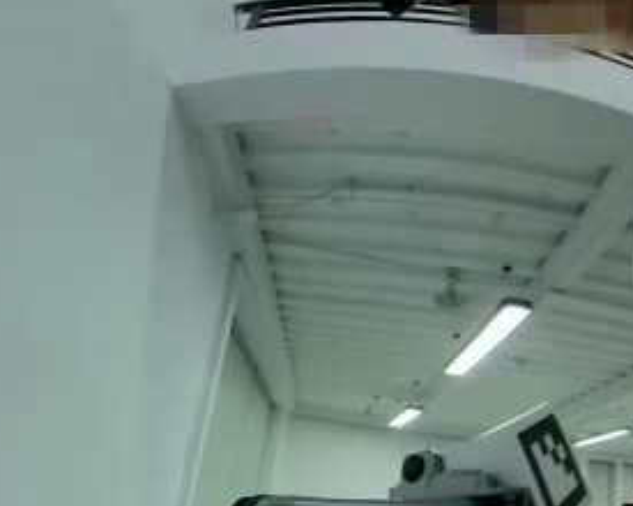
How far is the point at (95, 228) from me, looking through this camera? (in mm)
It's 855 mm away.
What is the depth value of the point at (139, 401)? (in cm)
102.0 cm, roughly.
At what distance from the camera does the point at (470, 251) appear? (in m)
It's about 2.346 m away.
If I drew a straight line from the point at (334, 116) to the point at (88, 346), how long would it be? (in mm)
1215 mm
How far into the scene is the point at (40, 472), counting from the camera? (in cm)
Somewhere near 52.6 cm.
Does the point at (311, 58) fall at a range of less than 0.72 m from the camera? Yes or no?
No.
